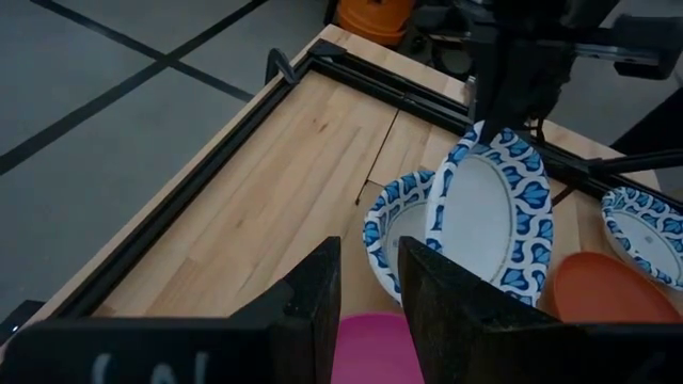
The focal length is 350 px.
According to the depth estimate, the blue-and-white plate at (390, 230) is 0.38 m from the camera.
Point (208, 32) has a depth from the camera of 2.14 m.
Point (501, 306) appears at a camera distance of 0.06 m.
